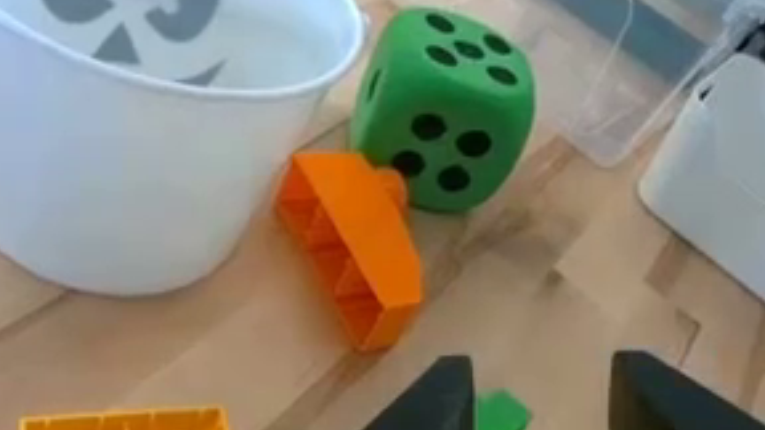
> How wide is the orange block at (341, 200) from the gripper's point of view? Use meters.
The orange block at (341, 200): about 0.046 m.
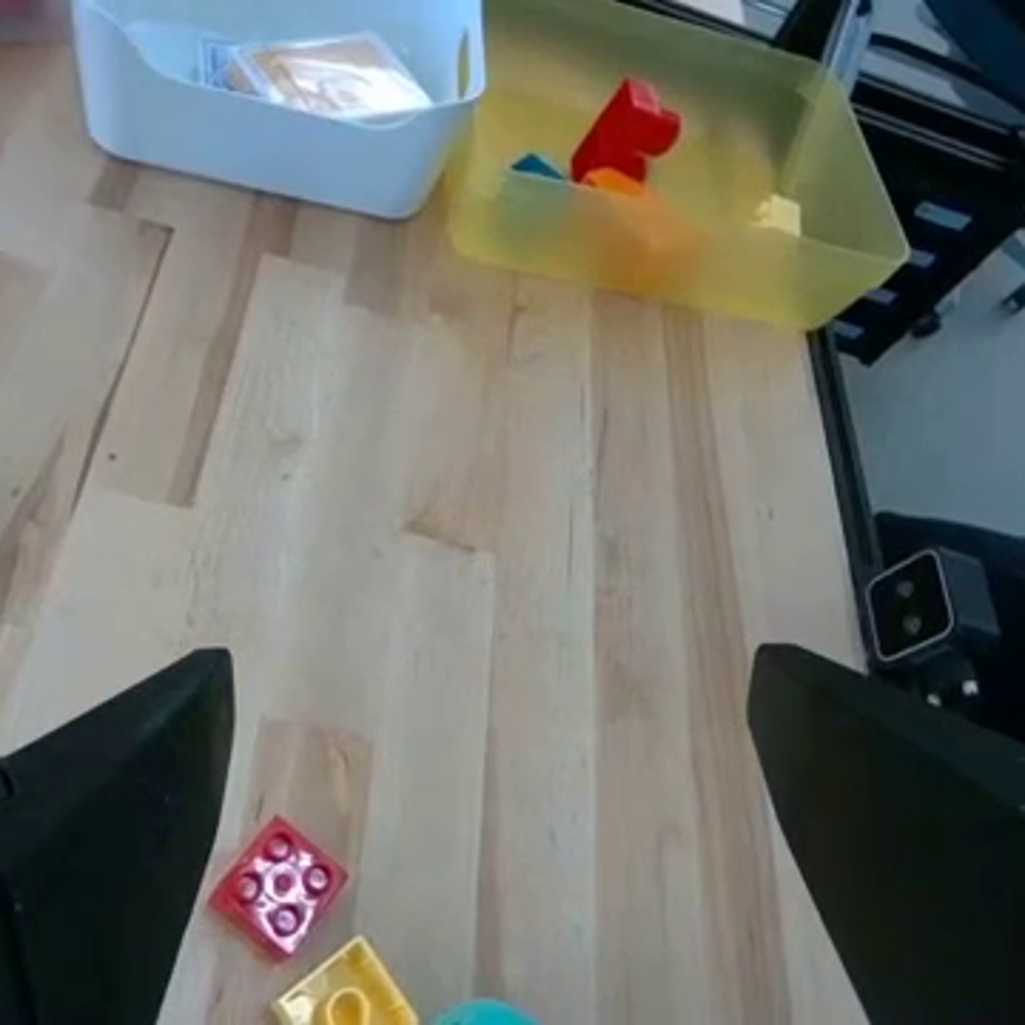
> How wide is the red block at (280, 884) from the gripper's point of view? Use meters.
The red block at (280, 884): about 0.031 m.
